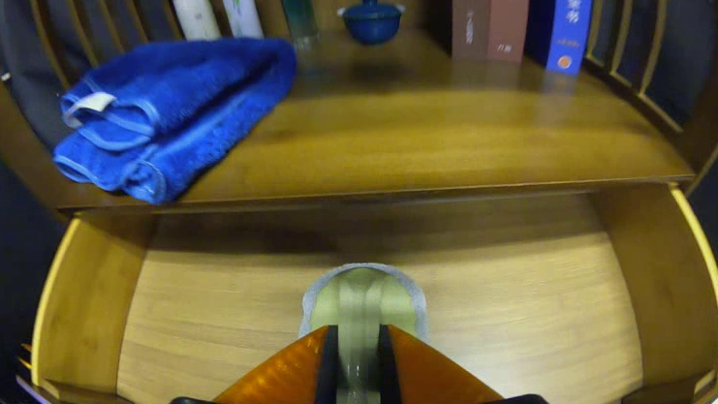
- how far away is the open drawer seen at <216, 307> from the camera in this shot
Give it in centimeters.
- It's roughly 25 centimeters from the lens.
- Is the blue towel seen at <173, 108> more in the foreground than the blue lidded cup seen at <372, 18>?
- Yes.
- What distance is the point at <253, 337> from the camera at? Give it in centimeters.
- 23 centimeters, roughly.
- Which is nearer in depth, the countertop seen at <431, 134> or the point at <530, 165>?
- I'd say the point at <530, 165>.
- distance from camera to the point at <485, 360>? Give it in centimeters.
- Approximately 20 centimeters.
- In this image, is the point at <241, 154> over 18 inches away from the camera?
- No.
